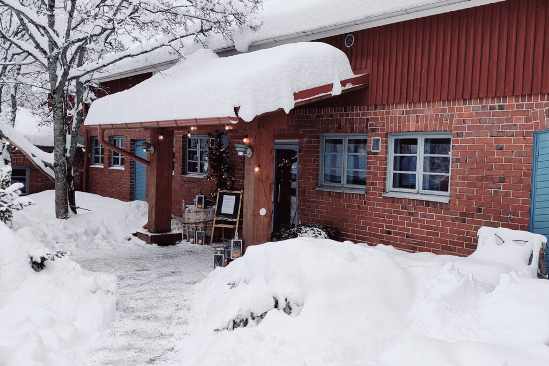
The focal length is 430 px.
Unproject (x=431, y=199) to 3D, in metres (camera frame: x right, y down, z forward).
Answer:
(2.37, 0.25, 6.55)

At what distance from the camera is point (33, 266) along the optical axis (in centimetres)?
480

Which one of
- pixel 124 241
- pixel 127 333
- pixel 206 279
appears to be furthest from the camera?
pixel 124 241

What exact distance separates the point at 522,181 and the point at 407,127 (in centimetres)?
182

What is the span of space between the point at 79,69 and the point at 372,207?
750 cm

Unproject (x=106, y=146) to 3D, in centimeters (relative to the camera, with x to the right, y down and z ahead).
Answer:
(-343, -76, 886)

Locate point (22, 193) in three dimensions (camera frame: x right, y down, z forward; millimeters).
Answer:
(-8783, 374, 15109)

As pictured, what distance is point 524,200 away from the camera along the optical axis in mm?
5684

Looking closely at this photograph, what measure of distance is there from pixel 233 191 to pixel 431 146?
4248 millimetres

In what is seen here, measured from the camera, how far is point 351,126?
743 centimetres

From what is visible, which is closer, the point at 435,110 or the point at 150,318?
the point at 150,318

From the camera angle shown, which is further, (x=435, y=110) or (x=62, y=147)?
(x=62, y=147)

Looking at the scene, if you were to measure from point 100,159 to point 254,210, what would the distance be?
10376 millimetres

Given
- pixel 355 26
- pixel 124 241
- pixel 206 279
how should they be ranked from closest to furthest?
pixel 206 279, pixel 355 26, pixel 124 241

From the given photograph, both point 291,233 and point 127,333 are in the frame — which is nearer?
point 127,333

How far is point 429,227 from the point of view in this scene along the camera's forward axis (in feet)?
21.5

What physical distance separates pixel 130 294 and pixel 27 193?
468 inches

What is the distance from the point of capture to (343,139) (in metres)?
7.84

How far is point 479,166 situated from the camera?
238 inches

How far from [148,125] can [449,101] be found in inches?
187

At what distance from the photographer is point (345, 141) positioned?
7.82 m

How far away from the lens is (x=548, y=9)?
544 centimetres

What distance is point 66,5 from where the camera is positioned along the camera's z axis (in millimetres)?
9047
